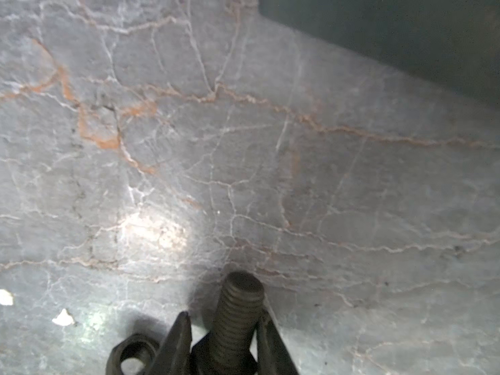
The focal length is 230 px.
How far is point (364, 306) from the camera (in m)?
0.088
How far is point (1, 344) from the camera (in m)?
0.116
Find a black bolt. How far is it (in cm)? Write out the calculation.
Position in the image: (240, 306)
Endpoints: (214, 319), (254, 329)
Size in pixels = sqrt((254 - 214)^2 + (329 - 319)^2) = 41 px
Physical size ≈ 1.4 cm
Distance = focal length * physical size / size in pixels = 230 * 1.4 / 41 = 7.9 cm
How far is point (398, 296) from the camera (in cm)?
8.5
